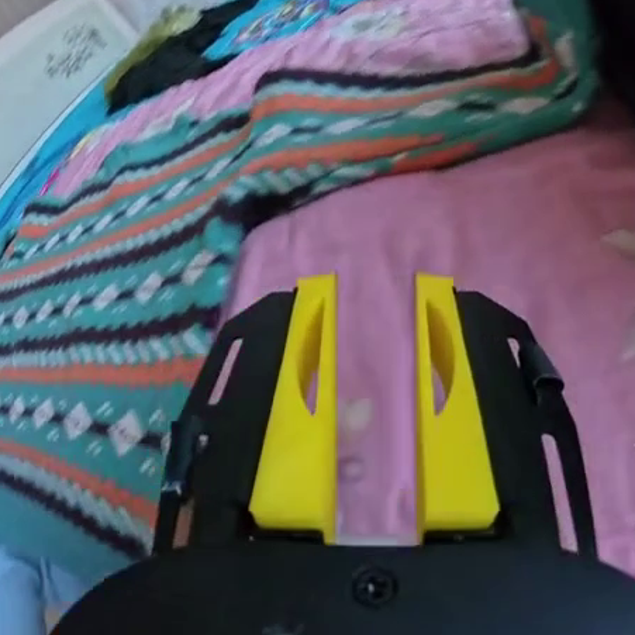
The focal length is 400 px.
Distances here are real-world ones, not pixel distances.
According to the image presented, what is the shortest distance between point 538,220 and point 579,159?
7.9cm

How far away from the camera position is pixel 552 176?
0.281m

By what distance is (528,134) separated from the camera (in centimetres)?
29.8

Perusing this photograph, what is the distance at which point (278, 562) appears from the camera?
5.2 cm

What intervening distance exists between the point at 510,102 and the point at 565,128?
0.059 meters

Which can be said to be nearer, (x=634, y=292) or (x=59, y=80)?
(x=634, y=292)

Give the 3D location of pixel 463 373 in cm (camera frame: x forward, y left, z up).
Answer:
(8.2, -3.2, -1.3)

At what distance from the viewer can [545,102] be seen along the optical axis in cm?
28.1

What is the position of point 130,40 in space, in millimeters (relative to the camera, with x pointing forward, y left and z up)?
(1541, 970, 1310)

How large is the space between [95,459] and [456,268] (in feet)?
1.251

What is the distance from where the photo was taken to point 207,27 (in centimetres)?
101.0

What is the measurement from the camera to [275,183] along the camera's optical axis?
0.367 meters

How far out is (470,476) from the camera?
0.065 metres

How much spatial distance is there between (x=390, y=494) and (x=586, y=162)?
1.006 ft

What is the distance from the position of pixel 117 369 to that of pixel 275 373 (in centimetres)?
36.7

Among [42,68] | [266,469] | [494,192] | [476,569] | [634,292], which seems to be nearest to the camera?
[476,569]

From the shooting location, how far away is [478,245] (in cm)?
28.7

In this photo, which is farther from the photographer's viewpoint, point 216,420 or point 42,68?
point 42,68

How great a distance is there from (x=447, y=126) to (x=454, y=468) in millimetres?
338

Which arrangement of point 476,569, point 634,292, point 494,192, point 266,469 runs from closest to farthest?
point 476,569 < point 266,469 < point 634,292 < point 494,192

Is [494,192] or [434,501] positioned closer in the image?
[434,501]

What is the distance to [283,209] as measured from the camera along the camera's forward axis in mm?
382

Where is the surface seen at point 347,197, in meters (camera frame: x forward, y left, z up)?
(0.369, -0.027, 0.115)
